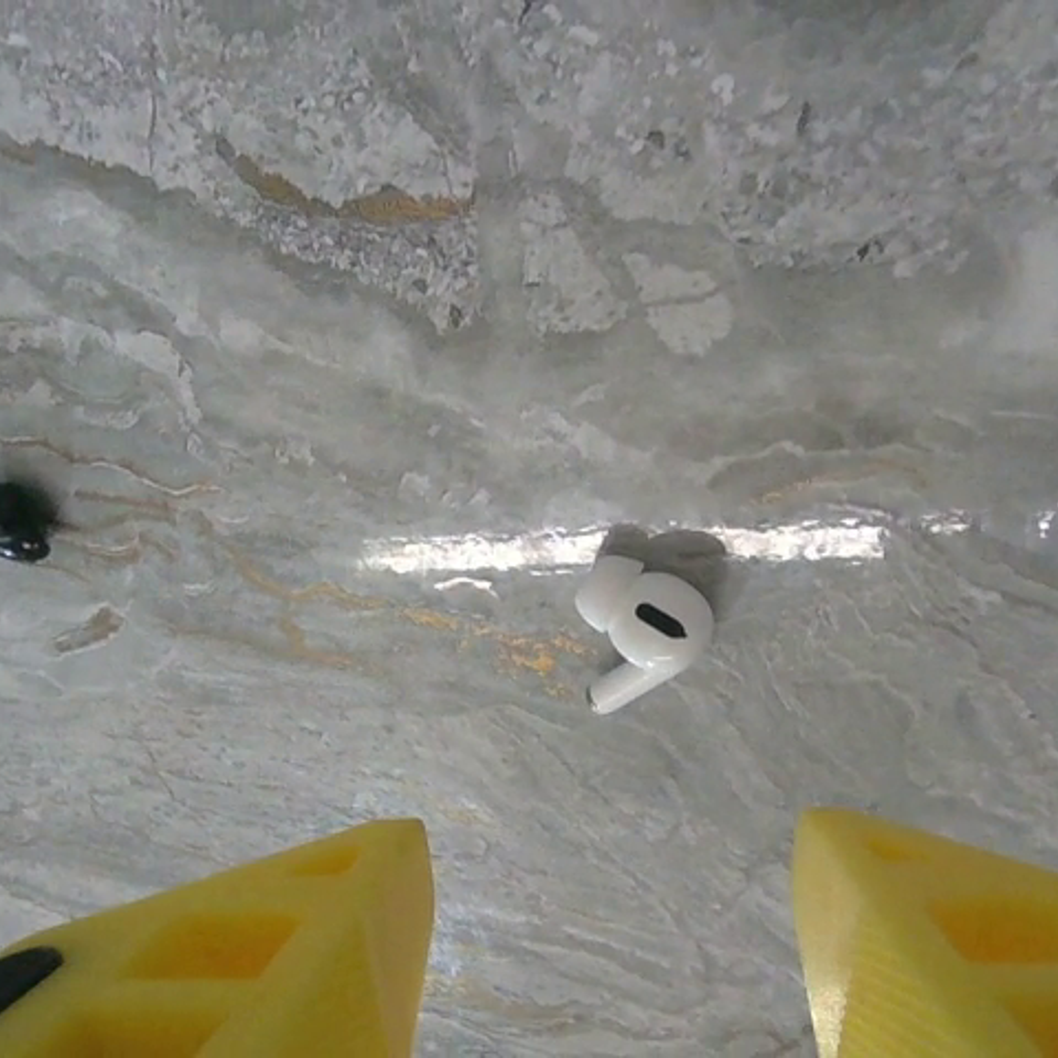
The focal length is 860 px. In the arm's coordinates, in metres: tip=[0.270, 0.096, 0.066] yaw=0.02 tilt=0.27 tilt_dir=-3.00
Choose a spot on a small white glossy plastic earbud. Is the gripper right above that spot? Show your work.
Small white glossy plastic earbud: at (644, 624)
Where the gripper would land: (696, 596)
Error right in the picture ≈ -0.008 m
Error up in the picture ≈ -0.006 m
Picture right, in the arm's axes = (cos(yaw), sin(yaw)) = (cos(0.02), sin(0.02)) = (1.000, 0.020)
Picture up, in the arm's axes = (-sin(yaw), cos(yaw)) = (-0.020, 1.000)
Move = error right × picture right + error up × picture up = -0.008 × (1.000, 0.020) + (-0.006) × (-0.020, 1.000) = (-0.008, -0.006) m
New position = tip + move = (0.270, 0.096) + (-0.008, -0.006) = (0.262, 0.090) m
Distance to move = √((-0.008)² + (-0.006)²) = 0.010 m
Lined up (within 0.02 m)? 0.010 < 0.02, so yes
